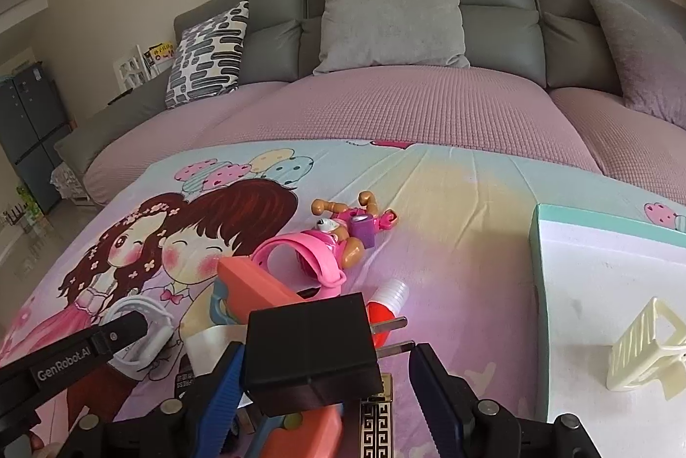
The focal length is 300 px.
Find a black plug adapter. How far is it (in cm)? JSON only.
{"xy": [311, 358], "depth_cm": 10.5}
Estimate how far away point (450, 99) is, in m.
0.40
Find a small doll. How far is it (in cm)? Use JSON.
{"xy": [350, 225], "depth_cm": 20.4}
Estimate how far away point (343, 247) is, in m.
0.19
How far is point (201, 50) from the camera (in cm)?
79.8
